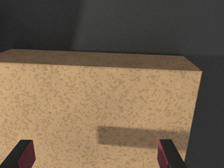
(1) Looking at this photo, is the spot at pixel (91,94) farther from the camera than the spot at pixel (211,91)? (yes/no)
Solution: no
(2) Looking at this photo, is the spot at pixel (114,22) farther from the camera than the box at (95,106)? (yes/no)
Solution: yes
(3) Looking at this photo, is the spot at pixel (37,31) farther from the camera than the spot at pixel (192,106)? (yes/no)
Solution: yes
